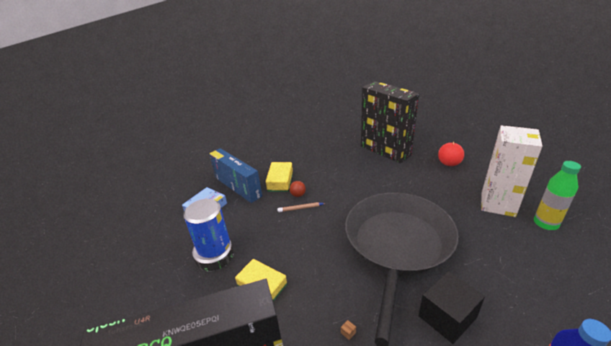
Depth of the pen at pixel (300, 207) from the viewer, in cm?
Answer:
The pen at pixel (300, 207) sits about 90.7 cm away.
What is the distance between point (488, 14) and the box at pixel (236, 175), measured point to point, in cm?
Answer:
Best guess: 237.2 cm.
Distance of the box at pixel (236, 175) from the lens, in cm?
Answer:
93.3 cm or so.
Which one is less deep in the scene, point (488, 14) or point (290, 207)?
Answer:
Point (290, 207) sits closer.
